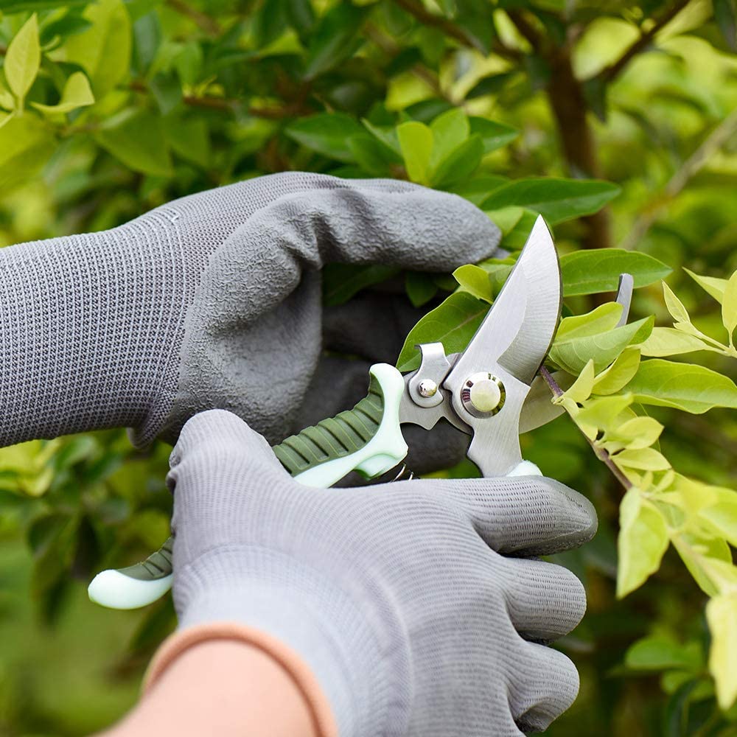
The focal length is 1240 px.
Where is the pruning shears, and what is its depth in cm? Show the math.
Location: (420, 402)
Edge pixels: (103, 604), (560, 313)
Size in pixels = sqrt((560 - 103)**2 + (604 - 313)**2) = 542 px
Real size ~ 18.5 cm
Distance from the camera = focal length * real size / size in pixels = 1240 * 18.5 / 542 = 42.3 cm
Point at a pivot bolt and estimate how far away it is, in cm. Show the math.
Location: (483, 394)
Edge pixels: (468, 411), (497, 377)
Size in pixels = sqrt((497 - 468)**2 + (411 - 377)**2) = 45 px
Real size ~ 1.5 cm
Distance from the camera = focal length * real size / size in pixels = 1240 * 1.5 / 45 = 41.3 cm
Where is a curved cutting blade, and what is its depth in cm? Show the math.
Location: (509, 354)
Edge pixels: (476, 463), (542, 219)
Size in pixels = sqrt((542 - 476)**2 + (463 - 219)**2) = 253 px
Real size ~ 8.6 cm
Distance from the camera = focal length * real size / size in pixels = 1240 * 8.6 / 253 = 42.2 cm
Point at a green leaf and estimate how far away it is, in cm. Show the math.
Location: (553, 197)
Edge pixels: (483, 203), (618, 192)
Size in pixels = sqrt((618 - 483)**2 + (203 - 192)**2) = 135 px
Real size ~ 5.5 cm
Distance from the camera = focal length * real size / size in pixels = 1240 * 5.5 / 135 = 50.5 cm
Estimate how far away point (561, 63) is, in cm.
64.7
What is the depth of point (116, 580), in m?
0.392
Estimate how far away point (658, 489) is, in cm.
37.8
